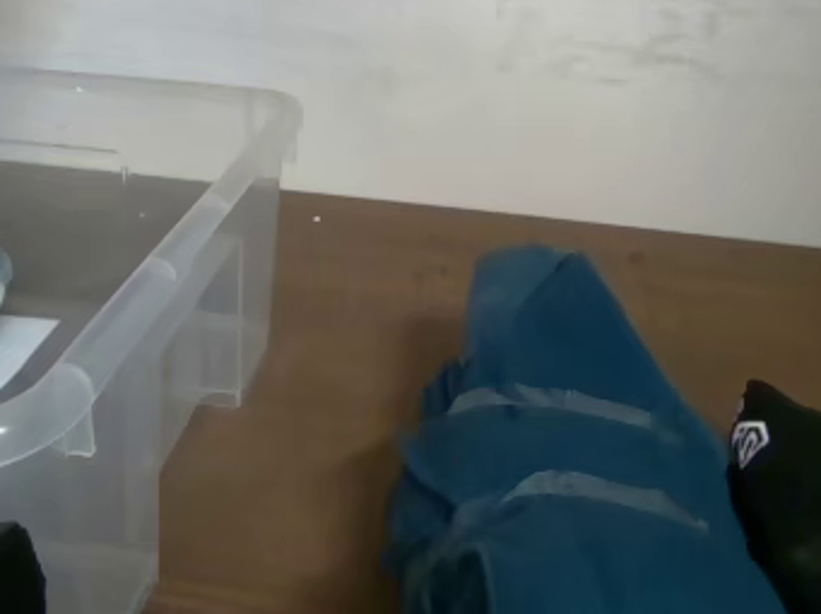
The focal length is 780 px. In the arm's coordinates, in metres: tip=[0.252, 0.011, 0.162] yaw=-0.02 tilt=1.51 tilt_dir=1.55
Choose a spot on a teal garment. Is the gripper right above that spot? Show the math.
Teal garment: pixel (593, 605)
Spot straight below the gripper: below the image
Error right in the image: about 0.053 m
Error up in the image: about 0.070 m
Image right, in the arm's axes = (cos(yaw), sin(yaw)) = (cos(-0.02), sin(-0.02)) = (1.000, -0.020)
Image up, in the arm's axes = (-sin(yaw), cos(yaw)) = (0.020, 1.000)
Move = error right * image right + error up * image up = 0.053 * (1.000, -0.020) + 0.070 * (0.020, 1.000) = (0.054, 0.069) m
Goal = tip + move = (0.252, 0.011) + (0.054, 0.069) = (0.306, 0.080) m
Length of the move = sqrt(0.054^2 + 0.069^2) = 0.088 m
Lined up (within 0.02 m)? 0.088 >= 0.02, so no
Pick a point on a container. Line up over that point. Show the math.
Container: pixel (116, 172)
Spot straight below the gripper: below the image
Error right in the image: about -0.158 m
Error up in the image: about 0.332 m
Image right, in the arm's axes = (cos(yaw), sin(yaw)) = (cos(-0.02), sin(-0.02)) = (1.000, -0.020)
Image up, in the arm's axes = (-sin(yaw), cos(yaw)) = (0.020, 1.000)
Move = error right * image right + error up * image up = -0.158 * (1.000, -0.020) + 0.332 * (0.020, 1.000) = (-0.151, 0.335) m
Goal = tip + move = (0.252, 0.011) + (-0.151, 0.335) = (0.101, 0.346) m
Length of the move = sqrt((-0.151)^2 + 0.335^2) = 0.367 m
Lined up to begin with (within 0.02 m)? 0.367 >= 0.02, so no
